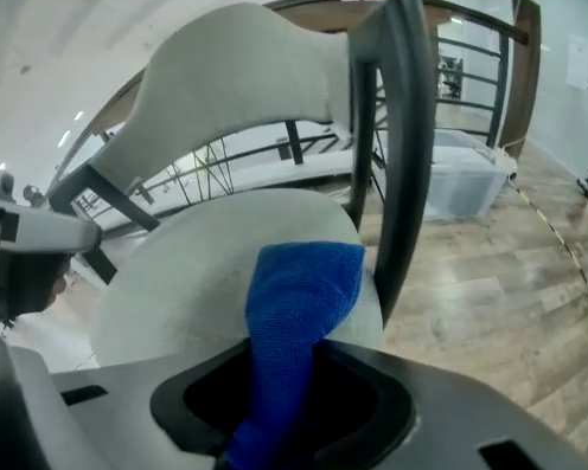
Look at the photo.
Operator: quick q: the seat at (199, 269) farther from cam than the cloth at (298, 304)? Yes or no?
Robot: Yes
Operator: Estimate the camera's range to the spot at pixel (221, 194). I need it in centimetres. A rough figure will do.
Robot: 118 cm
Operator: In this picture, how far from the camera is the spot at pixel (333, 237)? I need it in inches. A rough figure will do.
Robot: 8 in
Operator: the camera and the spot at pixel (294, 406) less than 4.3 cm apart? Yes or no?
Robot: No
